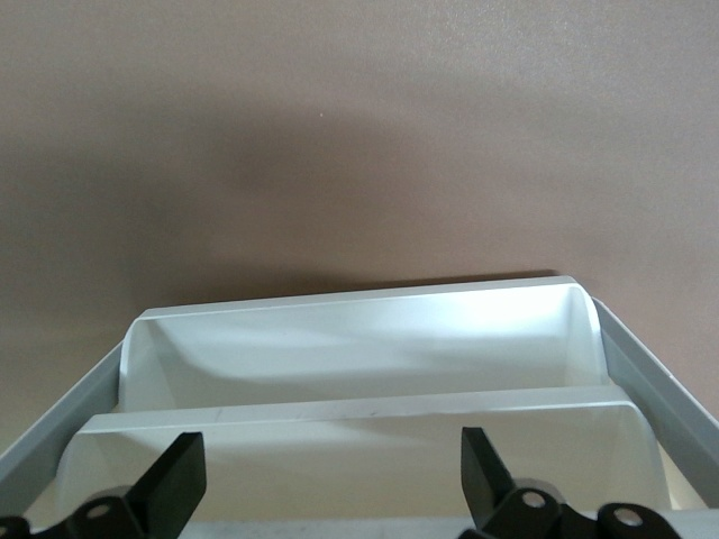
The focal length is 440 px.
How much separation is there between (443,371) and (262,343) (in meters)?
0.107

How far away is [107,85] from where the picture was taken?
0.220 m

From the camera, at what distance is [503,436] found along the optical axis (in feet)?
0.600

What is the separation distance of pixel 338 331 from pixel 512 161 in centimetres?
13.2

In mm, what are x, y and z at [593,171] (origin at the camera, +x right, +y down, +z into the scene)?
(119, -53, 223)

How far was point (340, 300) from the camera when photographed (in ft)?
0.798

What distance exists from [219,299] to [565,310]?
200 mm

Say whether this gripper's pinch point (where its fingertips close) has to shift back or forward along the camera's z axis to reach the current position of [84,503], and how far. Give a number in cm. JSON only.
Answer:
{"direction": "back", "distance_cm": 6.0}

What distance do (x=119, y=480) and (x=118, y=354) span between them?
7.3 centimetres

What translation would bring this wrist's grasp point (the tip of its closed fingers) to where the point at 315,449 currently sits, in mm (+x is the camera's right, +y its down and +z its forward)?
(-11, 16, 28)

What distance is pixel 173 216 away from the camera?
0.811 ft

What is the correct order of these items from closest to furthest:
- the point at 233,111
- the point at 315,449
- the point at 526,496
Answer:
1. the point at 526,496
2. the point at 315,449
3. the point at 233,111

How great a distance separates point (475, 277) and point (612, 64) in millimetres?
124

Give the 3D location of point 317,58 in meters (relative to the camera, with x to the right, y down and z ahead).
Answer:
(-0.022, -0.104, 0.210)

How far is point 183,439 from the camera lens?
0.141m

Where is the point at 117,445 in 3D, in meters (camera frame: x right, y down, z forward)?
(-0.114, 0.080, 0.201)

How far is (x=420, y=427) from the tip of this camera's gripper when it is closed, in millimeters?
40

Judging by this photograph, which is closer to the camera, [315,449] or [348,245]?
[315,449]

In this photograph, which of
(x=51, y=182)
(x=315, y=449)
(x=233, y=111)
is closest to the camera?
(x=315, y=449)

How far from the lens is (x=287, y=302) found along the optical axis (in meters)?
0.248

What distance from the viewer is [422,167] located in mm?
228

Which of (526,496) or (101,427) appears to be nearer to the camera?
(526,496)

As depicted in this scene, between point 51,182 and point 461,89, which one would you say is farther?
point 51,182

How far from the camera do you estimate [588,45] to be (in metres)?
0.200

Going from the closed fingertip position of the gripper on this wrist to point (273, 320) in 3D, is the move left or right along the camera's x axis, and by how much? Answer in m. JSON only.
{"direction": "left", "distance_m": 0.041}

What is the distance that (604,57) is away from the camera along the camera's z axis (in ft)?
0.660

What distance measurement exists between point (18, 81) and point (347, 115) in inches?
6.67
